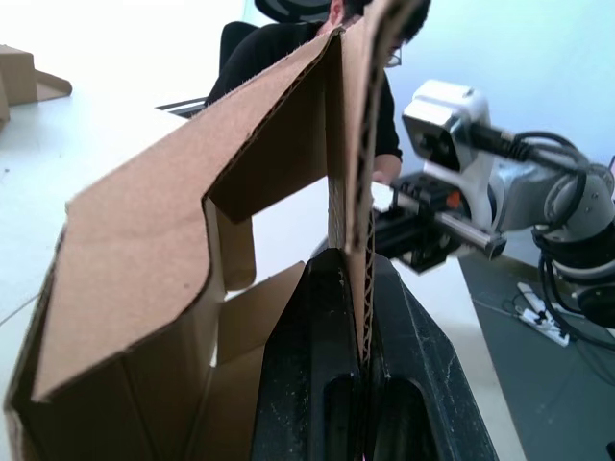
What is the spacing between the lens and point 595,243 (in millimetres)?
311

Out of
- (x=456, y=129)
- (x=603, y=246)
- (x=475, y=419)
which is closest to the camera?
(x=475, y=419)

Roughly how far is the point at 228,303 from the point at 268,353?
0.339 ft

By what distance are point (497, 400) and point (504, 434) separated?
0.031 metres

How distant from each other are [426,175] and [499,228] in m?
0.079

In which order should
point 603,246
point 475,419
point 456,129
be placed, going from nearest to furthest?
1. point 475,419
2. point 456,129
3. point 603,246

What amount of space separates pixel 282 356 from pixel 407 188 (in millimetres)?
208

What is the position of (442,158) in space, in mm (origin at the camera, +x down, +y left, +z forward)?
(-44, -87, 241)

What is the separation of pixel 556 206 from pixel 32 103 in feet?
2.367

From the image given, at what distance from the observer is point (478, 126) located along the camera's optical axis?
0.720ft

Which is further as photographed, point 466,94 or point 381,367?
point 466,94

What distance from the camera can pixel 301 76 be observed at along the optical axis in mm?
66

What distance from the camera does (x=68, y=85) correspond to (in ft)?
2.182

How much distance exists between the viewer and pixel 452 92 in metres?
0.225

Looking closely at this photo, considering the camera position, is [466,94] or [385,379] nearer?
[385,379]

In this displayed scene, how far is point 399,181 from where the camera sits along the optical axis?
26.0 centimetres

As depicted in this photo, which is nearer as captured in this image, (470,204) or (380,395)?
(380,395)

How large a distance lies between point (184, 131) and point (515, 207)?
0.280 meters

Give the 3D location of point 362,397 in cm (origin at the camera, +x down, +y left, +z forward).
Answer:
(2.8, -0.9, 6.2)

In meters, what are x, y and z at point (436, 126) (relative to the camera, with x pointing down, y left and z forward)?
(-0.059, -0.075, 0.218)

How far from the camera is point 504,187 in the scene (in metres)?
0.270

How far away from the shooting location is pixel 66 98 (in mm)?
666

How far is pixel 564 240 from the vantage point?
0.320 m
